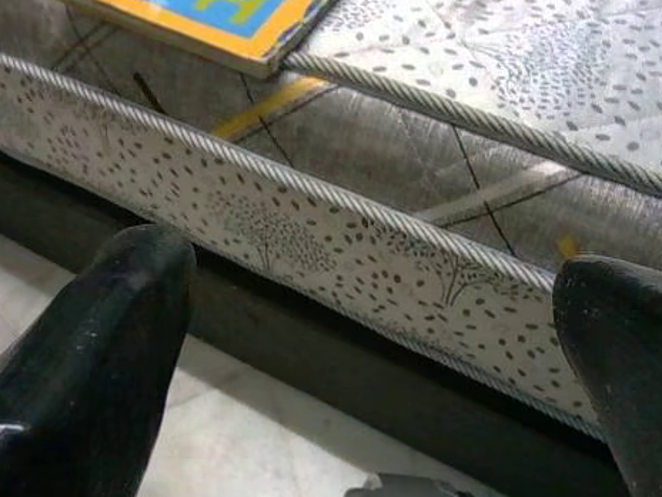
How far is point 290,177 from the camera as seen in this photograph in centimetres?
36.6

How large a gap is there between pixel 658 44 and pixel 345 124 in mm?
186

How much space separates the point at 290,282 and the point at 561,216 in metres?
0.225

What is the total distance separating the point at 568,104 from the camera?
0.991ft

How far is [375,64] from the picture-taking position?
33.4 centimetres

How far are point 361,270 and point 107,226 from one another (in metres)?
0.305

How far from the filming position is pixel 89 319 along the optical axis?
67 millimetres

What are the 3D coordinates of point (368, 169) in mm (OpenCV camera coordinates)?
(22, -46, 334)

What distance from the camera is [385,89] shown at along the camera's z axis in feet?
1.060

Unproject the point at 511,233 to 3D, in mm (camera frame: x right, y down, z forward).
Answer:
(96, -8, 308)

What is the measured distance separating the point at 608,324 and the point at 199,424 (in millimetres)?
586

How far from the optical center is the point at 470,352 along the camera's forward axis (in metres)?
0.397

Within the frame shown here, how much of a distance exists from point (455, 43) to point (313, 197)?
127 mm

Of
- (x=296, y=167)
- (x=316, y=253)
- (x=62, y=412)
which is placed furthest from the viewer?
(x=316, y=253)

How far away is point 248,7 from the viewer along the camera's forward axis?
36.4 centimetres

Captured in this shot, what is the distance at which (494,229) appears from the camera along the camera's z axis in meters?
0.312

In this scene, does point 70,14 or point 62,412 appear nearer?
point 62,412

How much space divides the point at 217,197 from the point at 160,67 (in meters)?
0.097

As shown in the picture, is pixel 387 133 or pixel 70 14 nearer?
pixel 387 133

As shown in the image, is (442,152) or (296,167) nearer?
(442,152)

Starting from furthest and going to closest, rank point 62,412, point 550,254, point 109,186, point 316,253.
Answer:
point 109,186 > point 316,253 > point 550,254 > point 62,412

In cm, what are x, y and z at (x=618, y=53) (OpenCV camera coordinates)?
(16.5, -11.2, 32.4)

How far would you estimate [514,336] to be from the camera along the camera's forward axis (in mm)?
360
